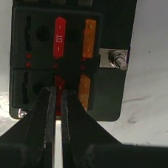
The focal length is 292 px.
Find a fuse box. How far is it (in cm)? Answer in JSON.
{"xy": [115, 13], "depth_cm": 17.0}
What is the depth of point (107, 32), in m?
0.173
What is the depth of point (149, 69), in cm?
18.6
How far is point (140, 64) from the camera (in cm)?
18.5
